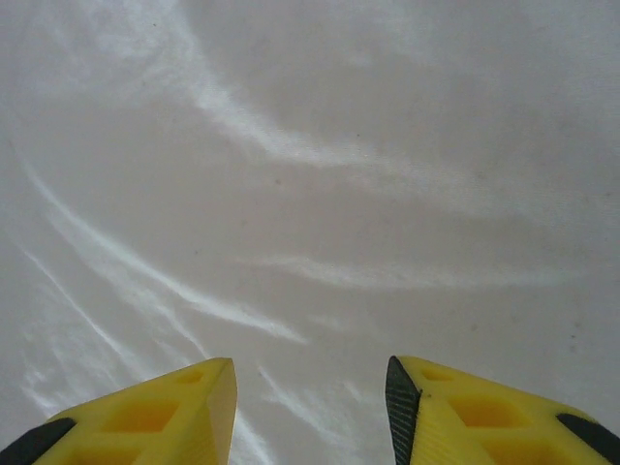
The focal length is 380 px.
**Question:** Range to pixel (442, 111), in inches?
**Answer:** Roughly 4.9in.

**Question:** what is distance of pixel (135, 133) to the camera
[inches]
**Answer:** Roughly 7.9in.

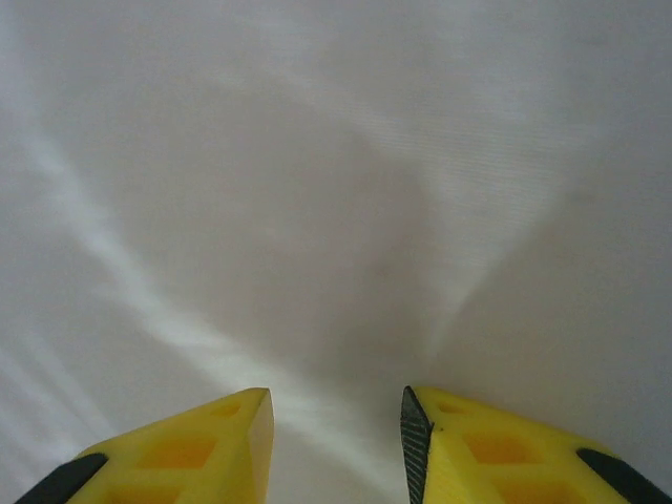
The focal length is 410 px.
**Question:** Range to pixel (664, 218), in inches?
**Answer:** Roughly 2.7in.

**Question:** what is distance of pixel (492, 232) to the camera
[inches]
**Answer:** Roughly 3.2in.

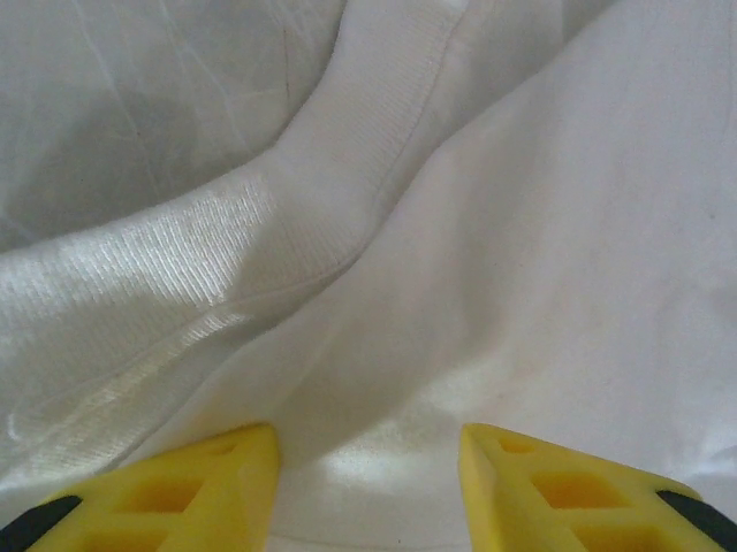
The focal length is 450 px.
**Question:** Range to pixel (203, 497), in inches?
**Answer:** Roughly 2.5in.

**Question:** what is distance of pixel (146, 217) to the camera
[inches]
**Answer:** Roughly 2.9in.

